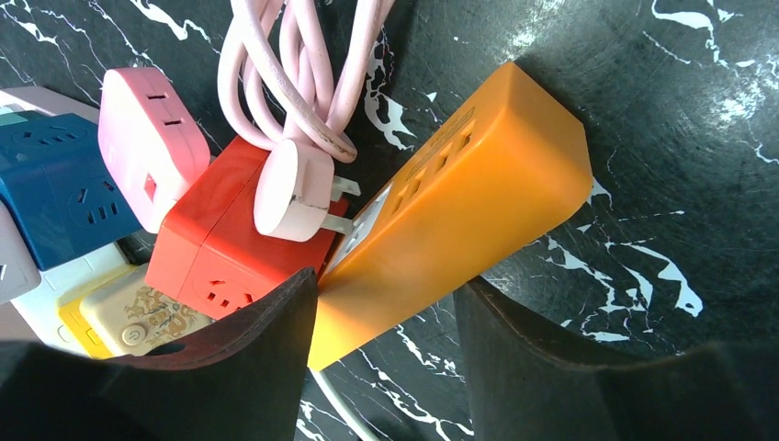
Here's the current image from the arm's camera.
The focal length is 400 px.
Sliding the camera sideways to get the orange block near (x=218, y=265) out of the shot quickest, which way should it move, left or right?
Right.
Suppose a sheet of paper hides the photo's left half. Would most of the orange block near (x=218, y=265) be hidden?
Yes.
